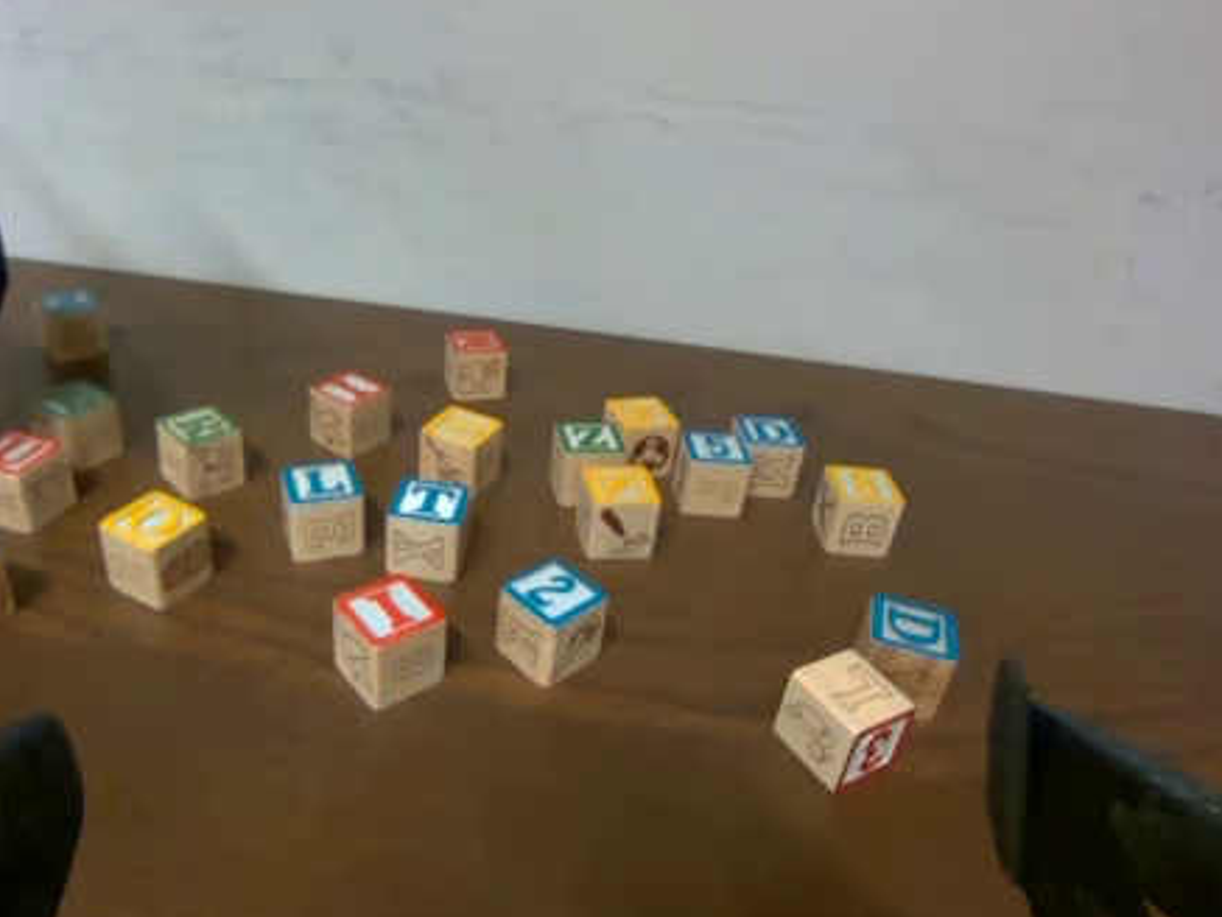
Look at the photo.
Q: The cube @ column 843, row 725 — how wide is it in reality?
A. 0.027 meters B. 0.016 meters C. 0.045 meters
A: C.
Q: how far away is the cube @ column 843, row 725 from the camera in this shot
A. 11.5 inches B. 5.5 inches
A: A.
